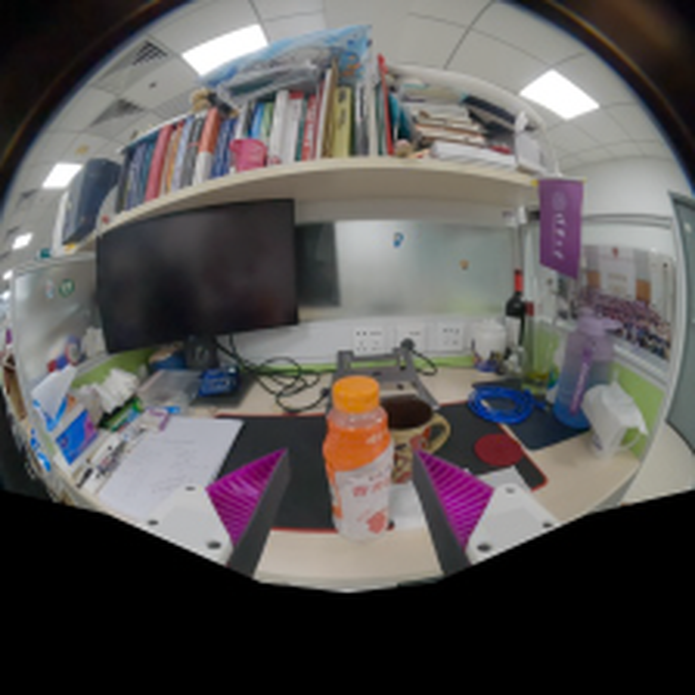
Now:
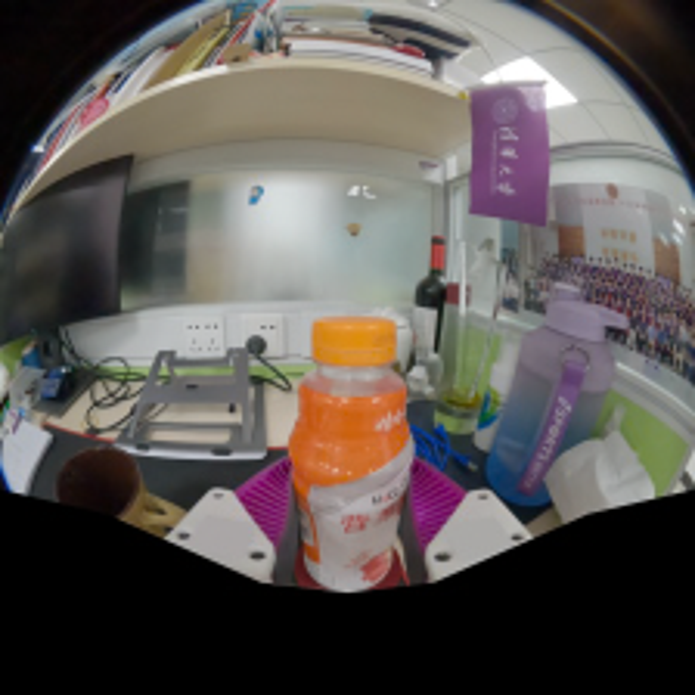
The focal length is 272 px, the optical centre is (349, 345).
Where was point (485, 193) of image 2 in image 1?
[547, 256]
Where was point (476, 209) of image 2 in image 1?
[542, 263]
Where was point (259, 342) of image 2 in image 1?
[408, 343]
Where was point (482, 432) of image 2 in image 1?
[550, 391]
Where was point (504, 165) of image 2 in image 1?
[558, 240]
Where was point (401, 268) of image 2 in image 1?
[494, 289]
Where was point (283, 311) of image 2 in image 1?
[424, 322]
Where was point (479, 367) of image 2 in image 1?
[547, 354]
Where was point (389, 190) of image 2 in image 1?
[484, 234]
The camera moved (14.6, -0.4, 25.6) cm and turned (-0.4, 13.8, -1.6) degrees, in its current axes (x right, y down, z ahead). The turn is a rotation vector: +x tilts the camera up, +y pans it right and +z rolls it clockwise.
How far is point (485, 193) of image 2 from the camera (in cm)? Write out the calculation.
In image 1: (547, 256)
Lens distortion: too large to triangulate
Depth by eye ≈ 25.2 cm
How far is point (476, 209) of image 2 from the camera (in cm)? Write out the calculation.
In image 1: (542, 263)
Lens distortion: too large to triangulate
Depth by eye ≈ 27.5 cm
